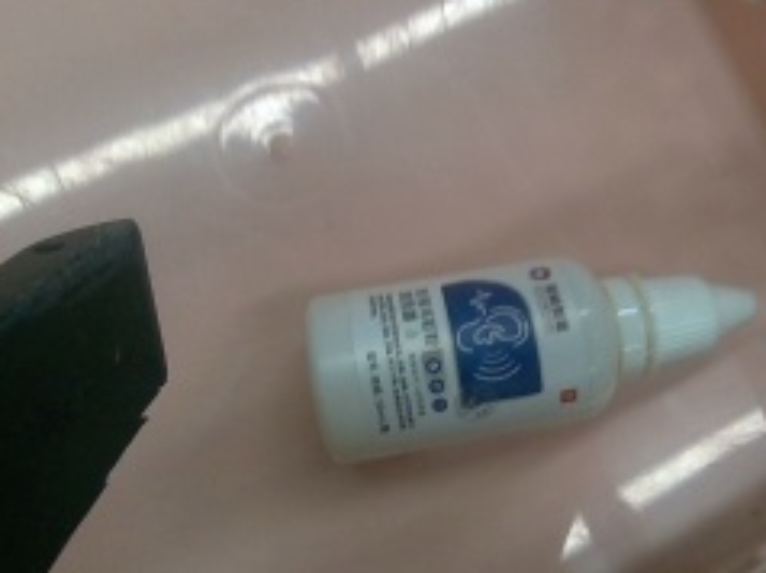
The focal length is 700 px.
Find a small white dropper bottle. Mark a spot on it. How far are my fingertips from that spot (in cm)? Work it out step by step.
Where the fingertips would meet: at (491, 260), depth ≈ 10.8 cm
Small white dropper bottle: at (487, 349), depth ≈ 11.7 cm
Forward = object depth − fingertip depth = 11.7 − 10.8 = 0.9 cm
Right of the fingertips ≈ 0.0 cm
Down from the fingertips ≈ 1.4 cm
Distance = √(forward² + right² + down²) = √(0.9² + 0.0² + 1.4²) = 1.7 cm
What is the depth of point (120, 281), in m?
0.072
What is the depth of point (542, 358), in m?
0.118
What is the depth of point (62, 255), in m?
0.070
